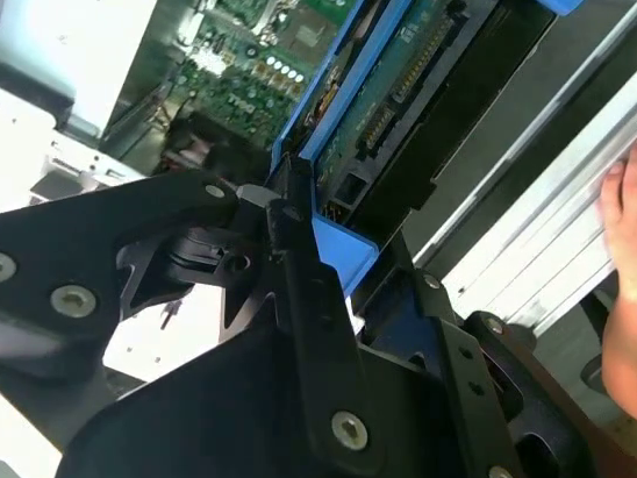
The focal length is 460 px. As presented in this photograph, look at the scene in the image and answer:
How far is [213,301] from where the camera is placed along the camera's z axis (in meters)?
0.58

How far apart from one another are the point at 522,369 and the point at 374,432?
0.190ft

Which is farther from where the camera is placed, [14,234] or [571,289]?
[571,289]

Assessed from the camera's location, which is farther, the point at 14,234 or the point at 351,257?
the point at 351,257

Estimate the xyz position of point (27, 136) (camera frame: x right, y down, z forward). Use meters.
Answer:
(-0.186, -0.065, 0.287)

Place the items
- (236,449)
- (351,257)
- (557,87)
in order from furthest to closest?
(557,87) → (351,257) → (236,449)

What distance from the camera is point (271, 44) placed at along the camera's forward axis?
15.87 inches

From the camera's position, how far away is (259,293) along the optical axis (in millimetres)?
98

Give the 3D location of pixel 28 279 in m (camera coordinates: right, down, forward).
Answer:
(-0.042, 0.006, 0.065)

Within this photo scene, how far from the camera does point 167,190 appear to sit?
0.10 meters

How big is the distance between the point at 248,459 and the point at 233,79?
1.318ft

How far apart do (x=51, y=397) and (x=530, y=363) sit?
0.10 meters

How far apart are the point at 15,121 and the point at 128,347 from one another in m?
0.41

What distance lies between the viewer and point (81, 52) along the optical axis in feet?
0.90

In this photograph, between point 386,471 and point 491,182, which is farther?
point 491,182

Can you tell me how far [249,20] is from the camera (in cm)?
39.2

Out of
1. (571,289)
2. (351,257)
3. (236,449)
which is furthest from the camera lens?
(571,289)

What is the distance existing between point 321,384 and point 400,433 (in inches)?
0.70

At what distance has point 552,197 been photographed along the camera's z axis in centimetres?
51.1

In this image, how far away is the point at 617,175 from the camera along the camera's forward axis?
1.586 ft

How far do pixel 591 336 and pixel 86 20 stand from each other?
3.357 feet

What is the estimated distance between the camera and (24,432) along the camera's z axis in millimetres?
60

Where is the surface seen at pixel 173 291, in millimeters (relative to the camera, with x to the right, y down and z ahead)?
(-33, 12, 103)
